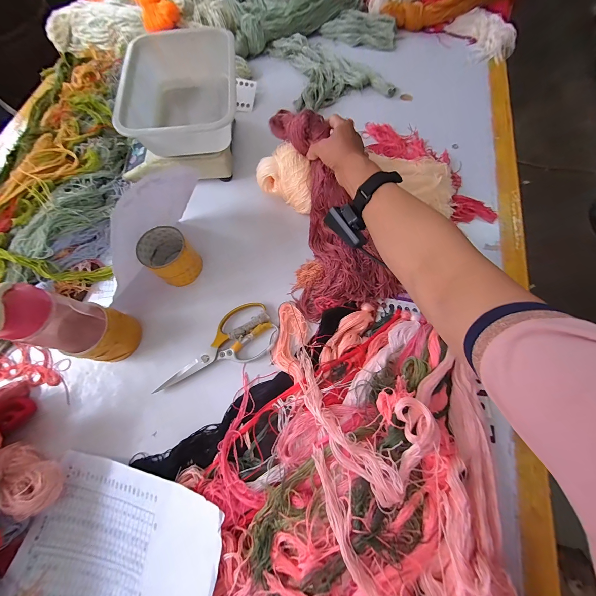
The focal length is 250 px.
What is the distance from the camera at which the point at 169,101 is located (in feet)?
1.753

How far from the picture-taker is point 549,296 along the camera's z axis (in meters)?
1.506

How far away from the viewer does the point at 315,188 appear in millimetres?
460

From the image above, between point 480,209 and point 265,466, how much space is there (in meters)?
0.600

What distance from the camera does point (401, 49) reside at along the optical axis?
2.288ft

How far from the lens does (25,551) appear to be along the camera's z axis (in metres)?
0.343

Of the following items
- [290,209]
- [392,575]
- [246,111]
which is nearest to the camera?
[392,575]

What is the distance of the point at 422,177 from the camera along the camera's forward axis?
494 millimetres

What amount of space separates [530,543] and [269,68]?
1.090 metres

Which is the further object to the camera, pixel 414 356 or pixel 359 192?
pixel 414 356

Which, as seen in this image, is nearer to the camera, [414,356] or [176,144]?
[414,356]

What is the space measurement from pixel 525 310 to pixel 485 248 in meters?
0.374

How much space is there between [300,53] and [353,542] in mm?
1019

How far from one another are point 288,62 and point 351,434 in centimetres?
90.2

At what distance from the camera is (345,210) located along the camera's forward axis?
359 mm

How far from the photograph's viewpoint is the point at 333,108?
0.644m

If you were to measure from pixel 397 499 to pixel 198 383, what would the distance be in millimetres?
325

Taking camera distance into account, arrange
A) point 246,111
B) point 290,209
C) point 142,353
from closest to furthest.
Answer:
point 142,353 < point 290,209 < point 246,111

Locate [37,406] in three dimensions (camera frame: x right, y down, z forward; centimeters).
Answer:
(-42.4, 17.7, 40.8)

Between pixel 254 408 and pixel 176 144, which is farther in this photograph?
pixel 176 144

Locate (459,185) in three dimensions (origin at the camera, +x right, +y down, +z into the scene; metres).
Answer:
(0.341, -0.238, 0.531)

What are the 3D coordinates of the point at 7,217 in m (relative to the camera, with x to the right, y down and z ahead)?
(-0.526, -0.145, 0.454)

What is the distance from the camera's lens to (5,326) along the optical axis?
0.875 ft
